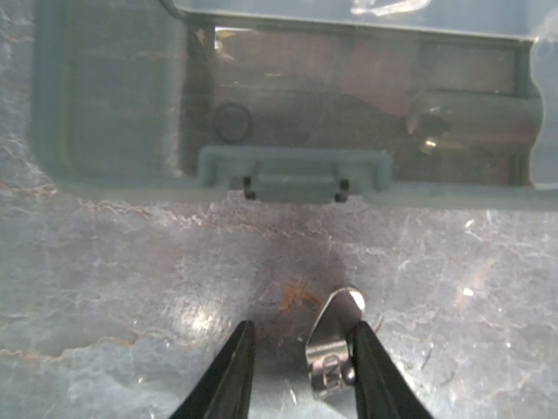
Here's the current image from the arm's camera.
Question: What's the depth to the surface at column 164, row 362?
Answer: Roughly 10.3 cm.

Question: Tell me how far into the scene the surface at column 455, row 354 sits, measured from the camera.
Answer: Around 9.6 cm.

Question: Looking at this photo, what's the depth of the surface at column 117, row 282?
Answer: Around 10.3 cm.

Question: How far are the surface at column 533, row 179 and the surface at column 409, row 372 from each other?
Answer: That's roughly 9.2 cm.

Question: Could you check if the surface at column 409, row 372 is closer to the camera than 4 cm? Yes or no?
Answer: no

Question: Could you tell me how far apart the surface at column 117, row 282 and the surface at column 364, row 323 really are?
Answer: That's roughly 10.1 cm.

